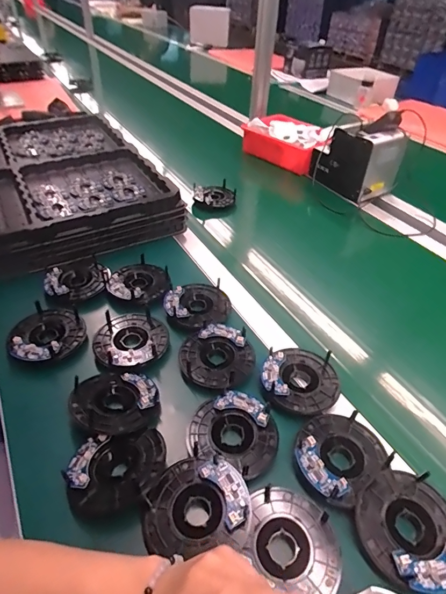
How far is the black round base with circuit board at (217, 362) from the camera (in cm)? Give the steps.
Edge pixels: (178, 357), (255, 357)
Physical span: about 10.4 cm
Span in the image = 255 - 178 = 77 px
Focal length: about 380 px
Depth = focal length * physical span / span in the image = 380 * 10.4 / 77 = 51.3 cm
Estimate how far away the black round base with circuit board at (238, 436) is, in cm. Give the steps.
Edge pixels: (194, 414), (277, 453)
Physical span: about 10.5 cm
Span in the image = sqrt((277 - 194)^2 + (453 - 414)^2) = 92 px
Depth = focal length * physical span / span in the image = 380 * 10.5 / 92 = 43.4 cm
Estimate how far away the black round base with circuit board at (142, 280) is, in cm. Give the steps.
Edge pixels: (116, 299), (166, 266)
Physical span: about 9.8 cm
Span in the image = sqrt((166 - 116)^2 + (299 - 266)^2) = 60 px
Depth = focal length * physical span / span in the image = 380 * 9.8 / 60 = 62.1 cm
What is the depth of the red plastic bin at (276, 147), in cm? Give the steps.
Edge pixels: (241, 126), (312, 153)
Physical span: about 21.7 cm
Span in the image = sqrt((312 - 241)^2 + (153 - 126)^2) = 76 px
Depth = focal length * physical span / span in the image = 380 * 21.7 / 76 = 108.5 cm
